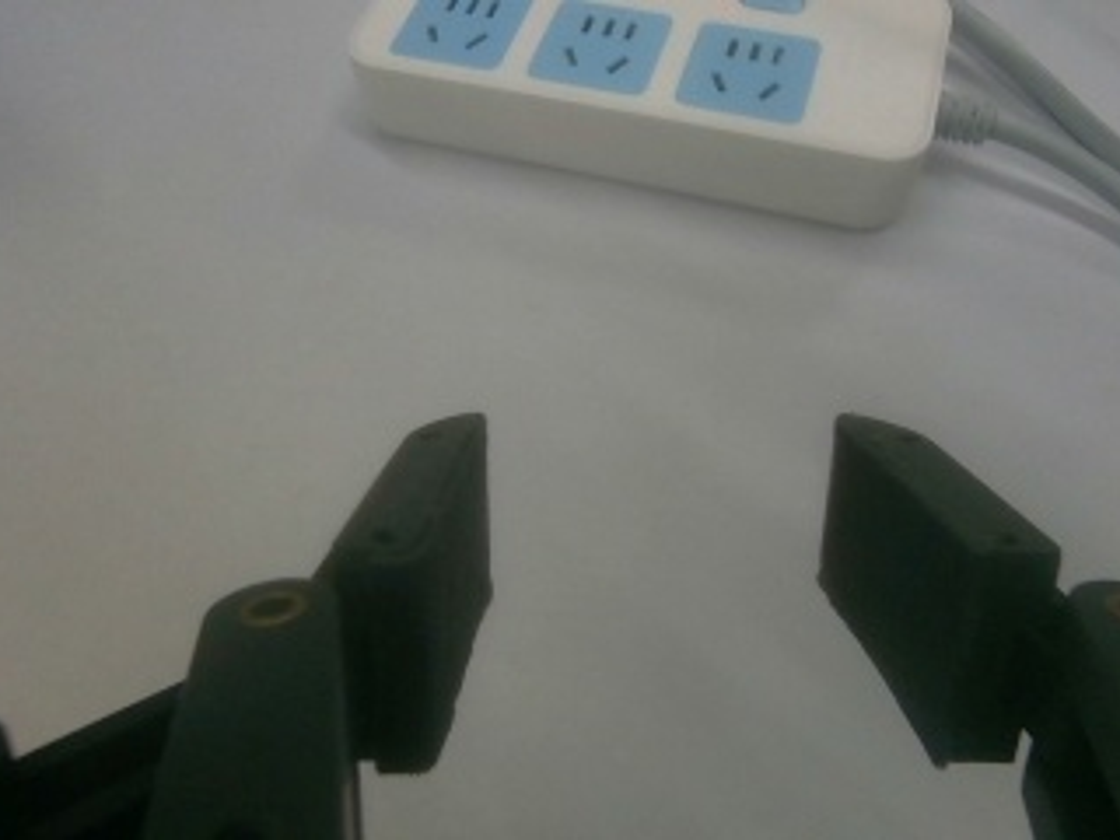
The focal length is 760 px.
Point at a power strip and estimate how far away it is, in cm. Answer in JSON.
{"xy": [754, 103], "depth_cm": 20.2}
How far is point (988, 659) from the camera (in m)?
0.07
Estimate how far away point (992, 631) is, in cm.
7.1
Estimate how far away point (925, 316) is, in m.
0.21
